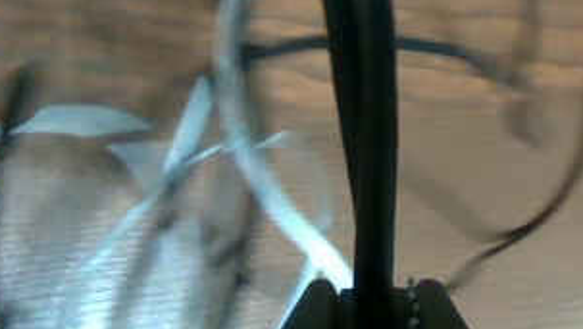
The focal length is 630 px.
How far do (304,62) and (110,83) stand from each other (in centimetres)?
9.6

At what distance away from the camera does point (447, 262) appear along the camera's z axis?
378 millimetres

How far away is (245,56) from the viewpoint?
1.044 ft

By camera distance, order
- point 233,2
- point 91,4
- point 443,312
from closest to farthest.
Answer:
point 443,312 < point 91,4 < point 233,2

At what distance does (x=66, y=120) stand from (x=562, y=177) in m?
0.30

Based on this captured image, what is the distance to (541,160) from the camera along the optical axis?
39.4 cm

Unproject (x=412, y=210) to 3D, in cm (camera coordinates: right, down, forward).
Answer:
(7.1, 2.7, 36.4)

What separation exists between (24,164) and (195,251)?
8.7 cm

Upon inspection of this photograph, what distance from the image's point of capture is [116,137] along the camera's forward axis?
303 millimetres

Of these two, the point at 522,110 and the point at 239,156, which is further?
the point at 522,110

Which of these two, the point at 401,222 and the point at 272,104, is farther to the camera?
the point at 401,222

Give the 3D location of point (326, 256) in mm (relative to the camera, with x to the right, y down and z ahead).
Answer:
(20, 50, 348)

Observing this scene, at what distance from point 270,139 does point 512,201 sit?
16.8 centimetres

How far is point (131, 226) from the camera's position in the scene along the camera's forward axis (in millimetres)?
311

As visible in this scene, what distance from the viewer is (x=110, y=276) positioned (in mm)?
311

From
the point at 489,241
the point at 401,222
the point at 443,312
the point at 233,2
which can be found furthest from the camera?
the point at 489,241

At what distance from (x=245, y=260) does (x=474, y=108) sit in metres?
0.16

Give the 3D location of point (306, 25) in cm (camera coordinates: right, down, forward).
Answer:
(0.9, -7.3, 32.7)

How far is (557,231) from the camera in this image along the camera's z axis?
1.333 feet

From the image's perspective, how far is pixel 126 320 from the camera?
1.038 feet

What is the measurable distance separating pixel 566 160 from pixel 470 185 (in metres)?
0.08

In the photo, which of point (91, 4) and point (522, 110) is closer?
point (91, 4)

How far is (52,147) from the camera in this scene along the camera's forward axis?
0.29 metres
